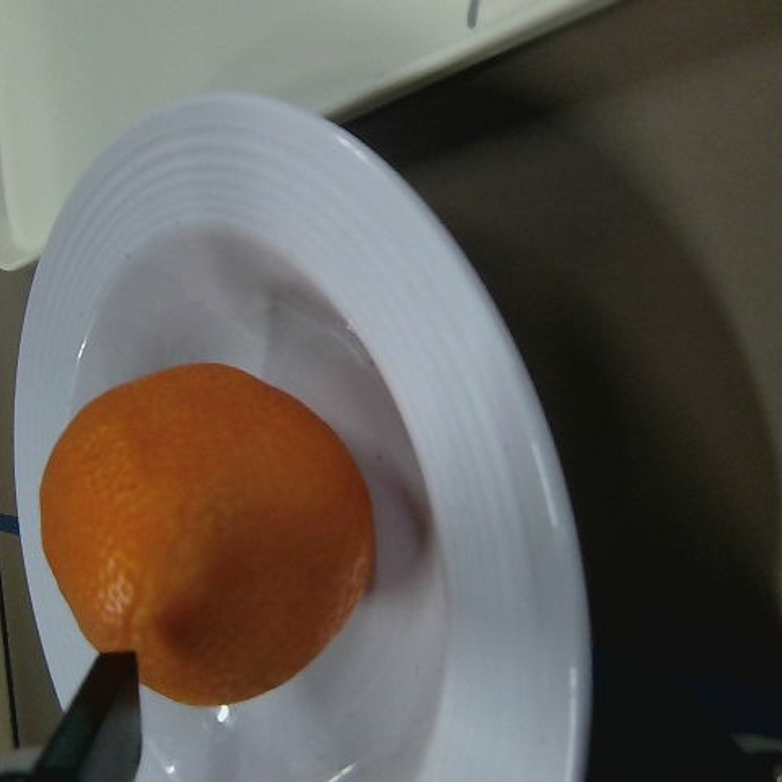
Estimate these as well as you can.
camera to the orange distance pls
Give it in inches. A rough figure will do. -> 6 inches.
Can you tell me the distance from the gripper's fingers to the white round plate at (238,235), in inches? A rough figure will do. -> 4 inches.
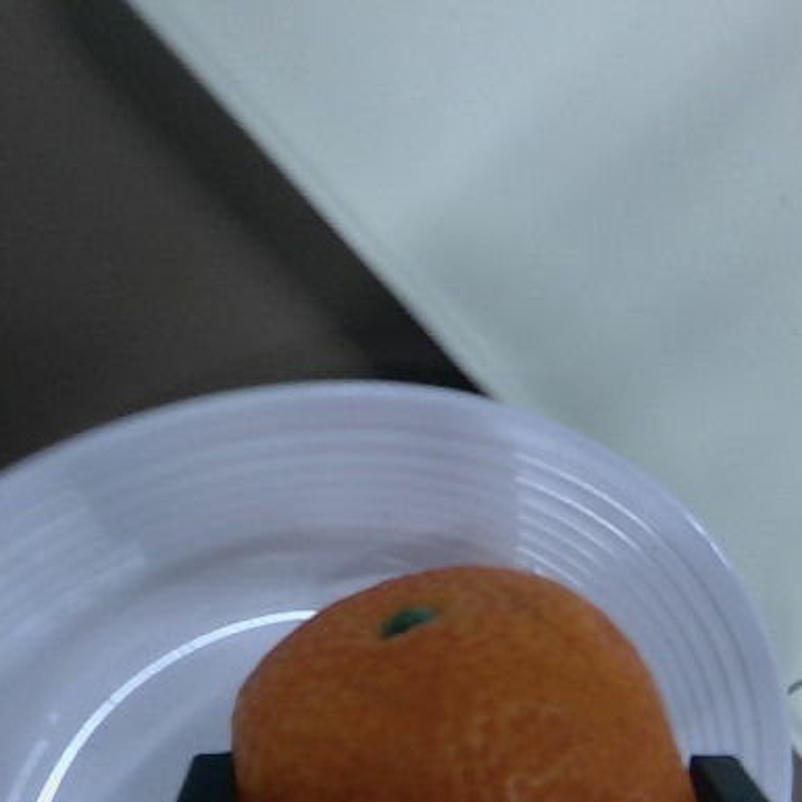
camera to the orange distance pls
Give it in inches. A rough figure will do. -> 5 inches.
